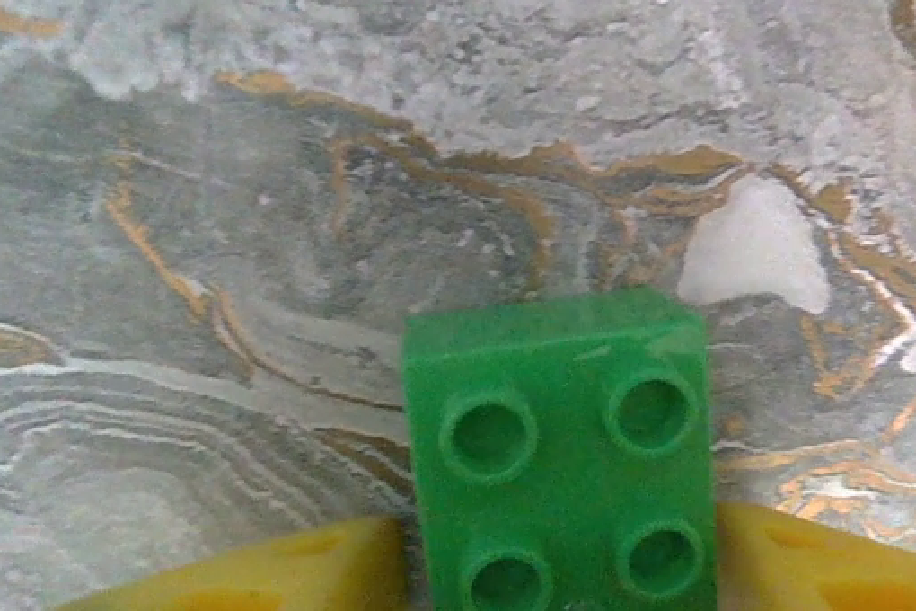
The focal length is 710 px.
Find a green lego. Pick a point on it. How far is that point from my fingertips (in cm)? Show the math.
Where the fingertips would meet: pixel (548, 543), depth ≈ 9.3 cm
Green lego: pixel (559, 412), depth ≈ 7.2 cm
Ahead = object depth - fingertip depth = 7.2 - 9.3 = -2.1 cm
Right of the fingertips ≈ 0.1 cm
Down from the fingertips ≈ -2.1 cm
Total distance = √(ahead² + right² + down²) = √((-2.1)² + 0.1² + (-2.1)²) = 3.0 cm
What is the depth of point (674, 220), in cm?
9.0
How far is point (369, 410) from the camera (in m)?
0.088
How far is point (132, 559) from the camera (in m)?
0.086
